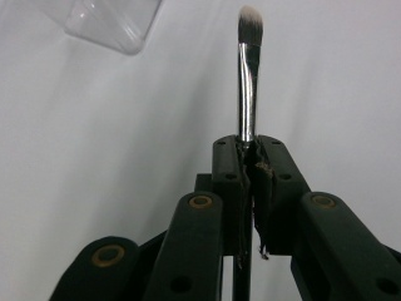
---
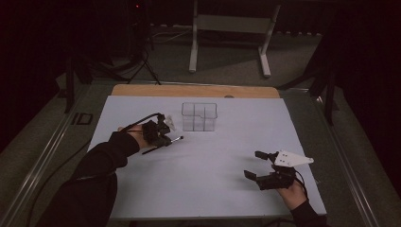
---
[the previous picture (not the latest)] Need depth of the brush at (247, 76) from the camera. 0.09 metres
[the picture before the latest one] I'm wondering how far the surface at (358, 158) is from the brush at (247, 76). 0.11 metres
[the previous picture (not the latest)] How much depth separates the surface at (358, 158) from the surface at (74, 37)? 0.04 metres
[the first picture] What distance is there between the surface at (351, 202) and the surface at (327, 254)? 0.12 metres
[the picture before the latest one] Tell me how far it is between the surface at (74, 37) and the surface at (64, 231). 0.13 metres
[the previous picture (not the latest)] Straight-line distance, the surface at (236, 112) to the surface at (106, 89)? 0.09 metres
